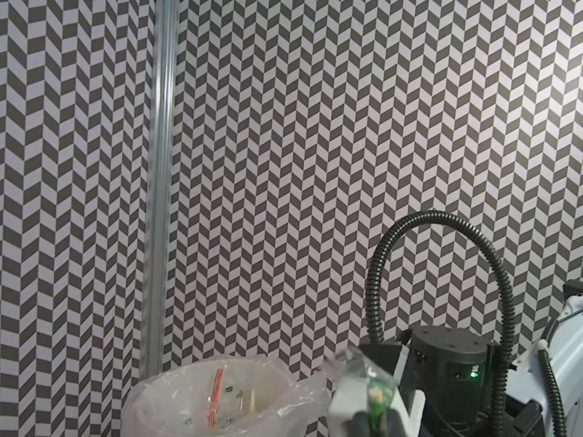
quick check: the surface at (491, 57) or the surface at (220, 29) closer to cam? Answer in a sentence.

That would be the surface at (491, 57).

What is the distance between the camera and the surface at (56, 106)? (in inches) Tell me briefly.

23.6 inches.

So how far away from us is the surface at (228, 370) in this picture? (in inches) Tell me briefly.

Maybe 22.7 inches.

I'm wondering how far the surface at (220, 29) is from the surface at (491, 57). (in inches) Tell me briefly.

About 20.9 inches.

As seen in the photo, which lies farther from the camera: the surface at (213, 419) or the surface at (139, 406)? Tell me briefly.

The surface at (213, 419), by depth.

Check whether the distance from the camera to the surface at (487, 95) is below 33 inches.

yep

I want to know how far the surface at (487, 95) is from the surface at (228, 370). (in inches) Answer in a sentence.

It's about 25.0 inches.

